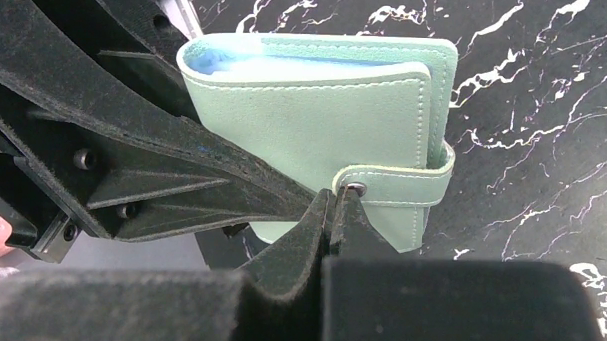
Give the distance from the end effector fingertips to the card holder seen at <330, 102>.
~1.7 inches

